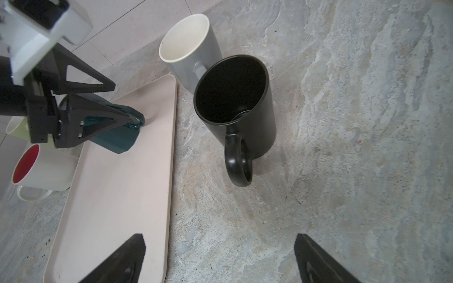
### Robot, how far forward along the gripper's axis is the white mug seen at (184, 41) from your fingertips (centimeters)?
23.5 cm

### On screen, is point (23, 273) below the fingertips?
yes

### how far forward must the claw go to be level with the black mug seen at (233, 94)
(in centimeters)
16.6 cm

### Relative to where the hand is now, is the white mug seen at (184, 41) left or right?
left

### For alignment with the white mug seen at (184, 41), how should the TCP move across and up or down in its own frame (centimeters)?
left 5.7 cm, up 11.9 cm

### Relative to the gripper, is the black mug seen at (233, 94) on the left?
no

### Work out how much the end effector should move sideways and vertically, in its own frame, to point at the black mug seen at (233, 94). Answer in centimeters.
right 1.8 cm, up 5.3 cm

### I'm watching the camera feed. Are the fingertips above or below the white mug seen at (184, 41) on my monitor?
below

